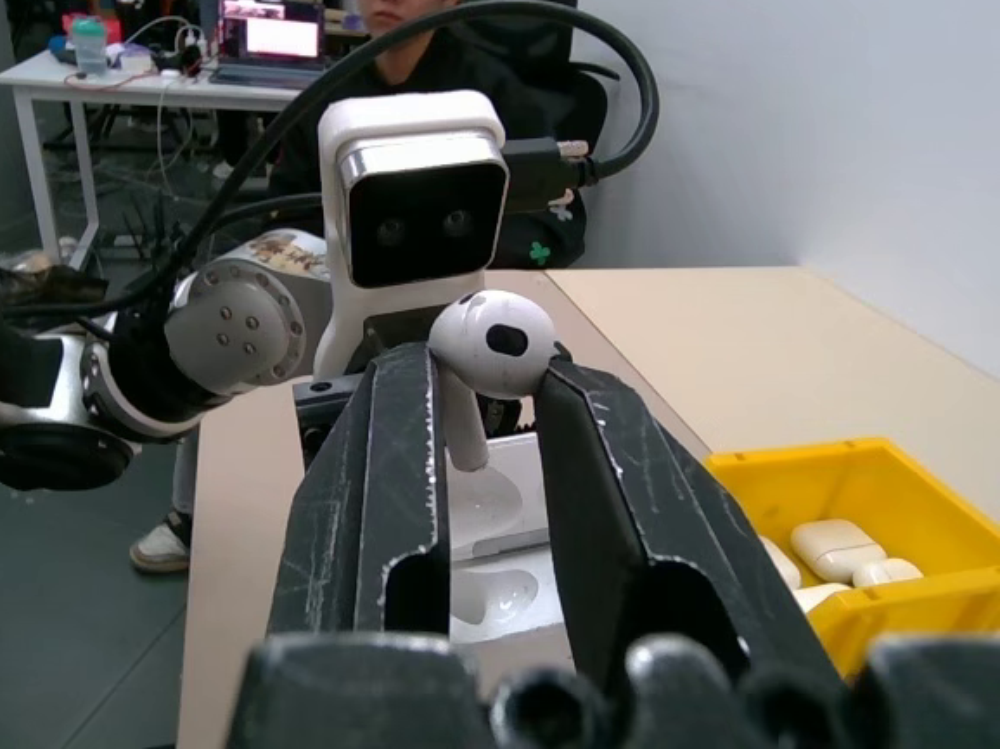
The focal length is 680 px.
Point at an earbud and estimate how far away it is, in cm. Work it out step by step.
Pixel: (493, 338)
Edge pixels: (440, 315), (546, 367)
Span in the image = √((546 - 440)² + (367 - 315)²) = 118 px
Real span ≈ 1.7 cm
Distance from the camera = focal length × real span / span in the image = 680 × 1.7 / 118 = 9.8 cm
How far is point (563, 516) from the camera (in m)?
0.08
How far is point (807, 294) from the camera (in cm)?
84.8
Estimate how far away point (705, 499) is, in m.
0.07
